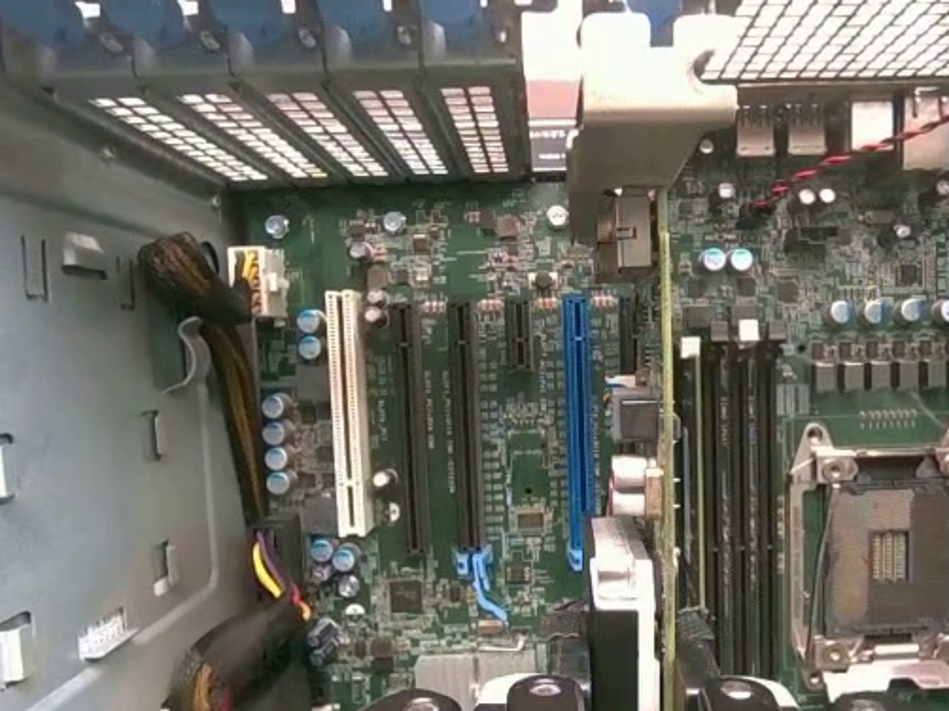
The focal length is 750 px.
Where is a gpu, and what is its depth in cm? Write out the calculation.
Location: (626, 649)
Edges: (592, 676), (658, 673)
Span in the image = √((658 − 592)² + (676 − 673)²) = 66 px
Actual span ≈ 1.1 cm
Depth = focal length × actual span ÷ span in the image = 750 × 1.1 ÷ 66 = 12.5 cm
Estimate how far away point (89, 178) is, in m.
0.187
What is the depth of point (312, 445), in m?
0.271
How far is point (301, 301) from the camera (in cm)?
26.8
